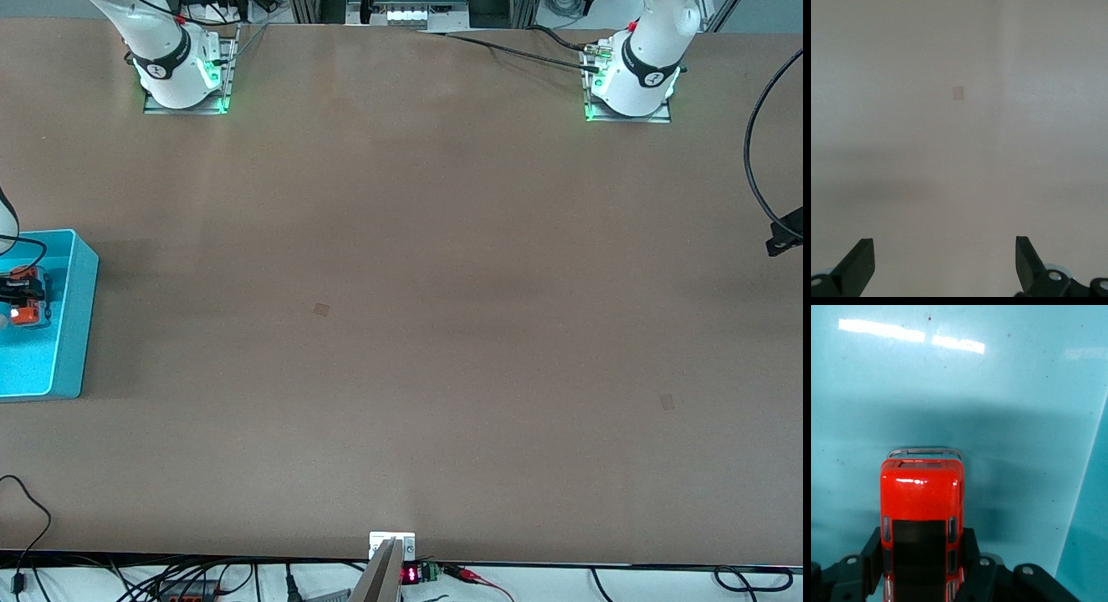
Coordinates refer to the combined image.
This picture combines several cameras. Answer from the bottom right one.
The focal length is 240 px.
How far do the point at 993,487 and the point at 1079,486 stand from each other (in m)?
0.064

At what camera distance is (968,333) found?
0.495 ft

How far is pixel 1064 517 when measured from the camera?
190 mm

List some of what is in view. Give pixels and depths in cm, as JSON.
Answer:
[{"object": "bus", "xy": [920, 496], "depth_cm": 11.9}]

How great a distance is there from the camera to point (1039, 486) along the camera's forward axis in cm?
18.3

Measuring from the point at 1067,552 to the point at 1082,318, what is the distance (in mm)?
165

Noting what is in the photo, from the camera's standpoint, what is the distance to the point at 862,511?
0.177 metres

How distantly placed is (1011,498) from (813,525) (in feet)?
0.508

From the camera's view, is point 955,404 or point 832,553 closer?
point 955,404

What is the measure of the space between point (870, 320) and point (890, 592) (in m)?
0.160

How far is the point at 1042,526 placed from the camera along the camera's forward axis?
0.628 ft

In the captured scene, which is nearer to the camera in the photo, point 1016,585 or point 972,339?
point 1016,585

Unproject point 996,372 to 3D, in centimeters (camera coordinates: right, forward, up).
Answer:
(2.4, 15.9, 5.3)

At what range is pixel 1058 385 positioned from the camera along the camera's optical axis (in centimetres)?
16.4

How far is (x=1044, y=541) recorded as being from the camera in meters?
0.195

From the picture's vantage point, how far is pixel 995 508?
185mm

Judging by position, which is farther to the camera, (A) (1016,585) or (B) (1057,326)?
(B) (1057,326)

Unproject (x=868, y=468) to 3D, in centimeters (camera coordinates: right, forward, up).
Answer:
(-6.6, 16.9, -1.1)
